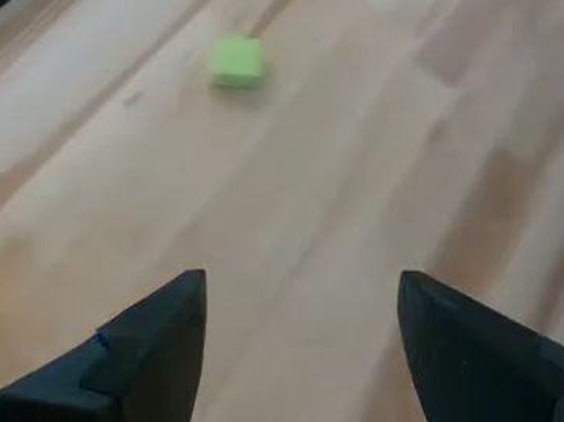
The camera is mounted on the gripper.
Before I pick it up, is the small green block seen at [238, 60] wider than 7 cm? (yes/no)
No
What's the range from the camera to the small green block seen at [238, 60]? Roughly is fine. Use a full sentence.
In this image, the depth of the small green block seen at [238, 60] is roughly 33 cm.
